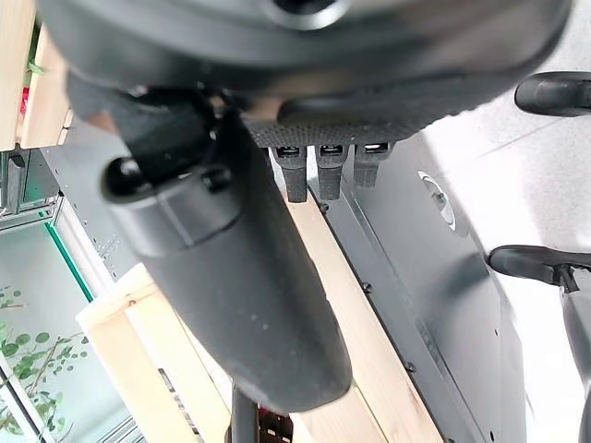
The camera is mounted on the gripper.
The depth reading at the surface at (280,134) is 8.0 centimetres.
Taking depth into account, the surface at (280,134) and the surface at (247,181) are 2.5 centimetres apart.
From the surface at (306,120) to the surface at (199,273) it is 4.4 centimetres.
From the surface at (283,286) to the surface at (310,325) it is 1.7 centimetres.
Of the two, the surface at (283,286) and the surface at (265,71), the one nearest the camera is the surface at (265,71).
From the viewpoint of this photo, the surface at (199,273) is 6.3 centimetres away.
